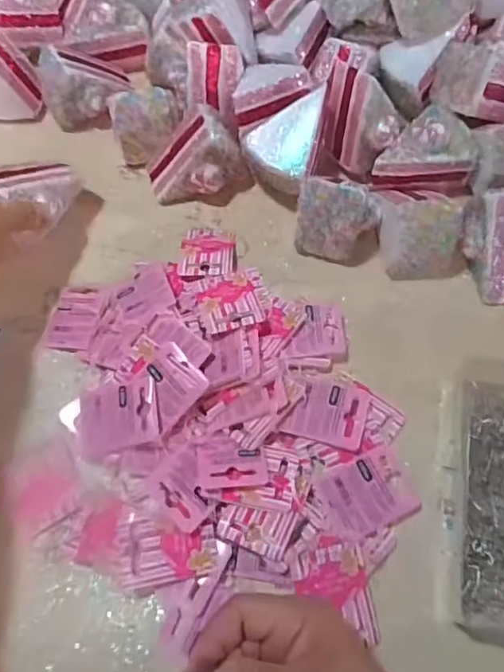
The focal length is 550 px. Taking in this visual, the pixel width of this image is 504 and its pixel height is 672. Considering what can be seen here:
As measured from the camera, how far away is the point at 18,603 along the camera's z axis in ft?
1.24

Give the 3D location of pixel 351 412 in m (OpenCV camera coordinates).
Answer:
(0.073, 0.056, 0.404)

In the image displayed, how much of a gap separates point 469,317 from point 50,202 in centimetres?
35.8

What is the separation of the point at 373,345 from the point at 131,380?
0.642 ft

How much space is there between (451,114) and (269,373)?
29.1cm

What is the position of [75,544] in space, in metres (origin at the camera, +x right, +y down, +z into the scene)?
(-0.119, 0.140, 0.385)

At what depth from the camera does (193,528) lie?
0.37 meters

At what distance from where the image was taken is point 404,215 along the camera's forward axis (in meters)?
0.42

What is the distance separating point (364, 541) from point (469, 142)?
0.34m

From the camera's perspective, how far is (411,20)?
1.608 feet

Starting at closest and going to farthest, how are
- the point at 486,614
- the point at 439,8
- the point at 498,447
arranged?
the point at 486,614 < the point at 498,447 < the point at 439,8

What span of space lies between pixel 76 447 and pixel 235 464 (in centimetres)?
11.9

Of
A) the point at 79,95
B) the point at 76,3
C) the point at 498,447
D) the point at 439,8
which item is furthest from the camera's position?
the point at 76,3

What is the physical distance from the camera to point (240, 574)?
37.5 centimetres

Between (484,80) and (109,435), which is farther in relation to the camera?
(484,80)

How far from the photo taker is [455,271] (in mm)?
464

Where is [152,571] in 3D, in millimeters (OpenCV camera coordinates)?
(-64, 152, 369)

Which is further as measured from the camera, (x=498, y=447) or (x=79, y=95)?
(x=79, y=95)

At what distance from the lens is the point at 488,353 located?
1.432 feet

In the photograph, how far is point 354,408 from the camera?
405 mm

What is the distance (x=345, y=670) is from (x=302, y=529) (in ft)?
0.32

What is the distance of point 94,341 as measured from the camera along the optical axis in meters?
0.44

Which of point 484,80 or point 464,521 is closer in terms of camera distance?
point 464,521
